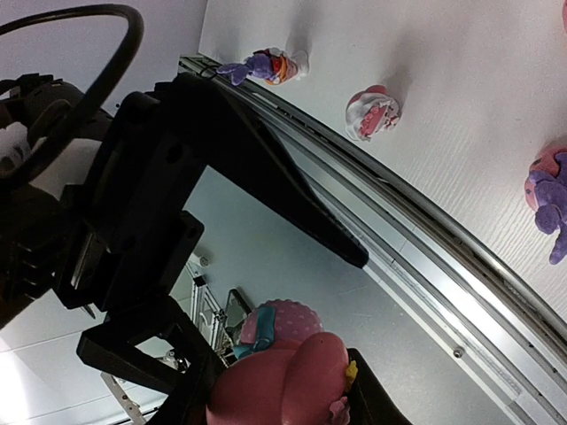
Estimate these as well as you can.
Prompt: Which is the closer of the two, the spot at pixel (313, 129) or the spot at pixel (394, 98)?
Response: Pretty sure it's the spot at pixel (394, 98).

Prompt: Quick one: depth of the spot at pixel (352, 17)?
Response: I'd estimate 28.6cm.

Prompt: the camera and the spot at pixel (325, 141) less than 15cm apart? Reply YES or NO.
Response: NO

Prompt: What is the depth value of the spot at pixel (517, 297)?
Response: Around 20.9cm.

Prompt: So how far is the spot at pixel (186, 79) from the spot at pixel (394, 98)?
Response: Roughly 24.6cm.

